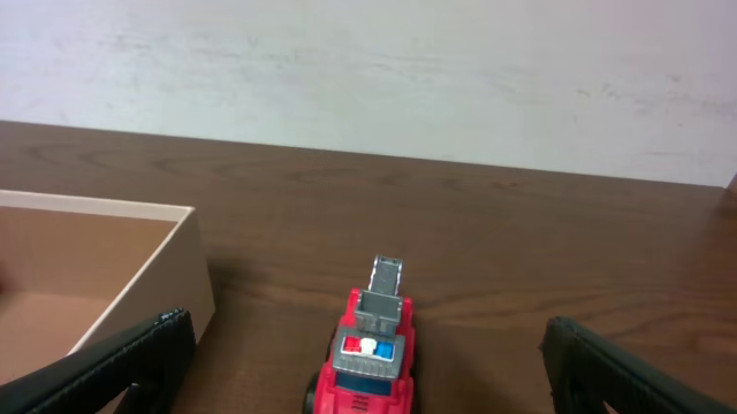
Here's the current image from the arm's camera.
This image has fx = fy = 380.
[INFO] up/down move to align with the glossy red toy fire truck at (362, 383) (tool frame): down: 4.3 inches
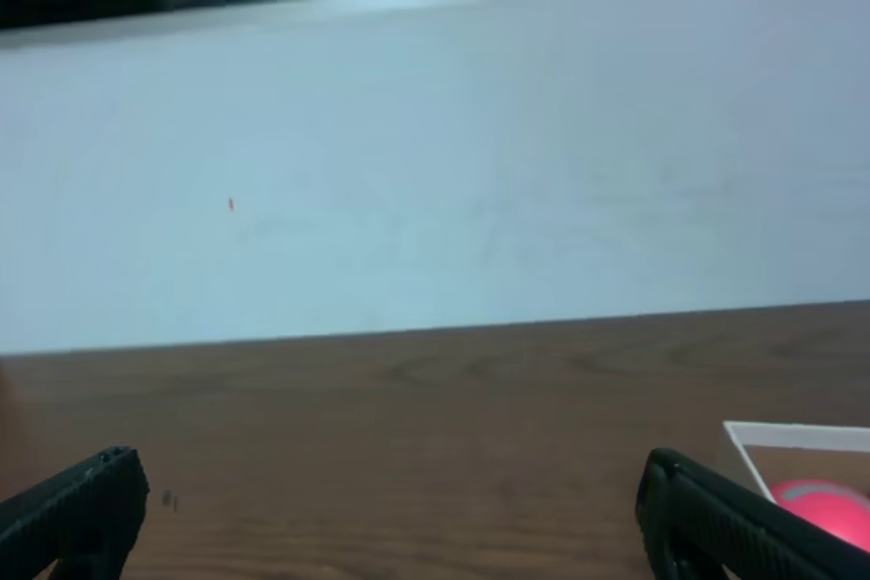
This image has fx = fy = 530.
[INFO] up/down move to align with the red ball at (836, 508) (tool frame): down: 4.3 inches
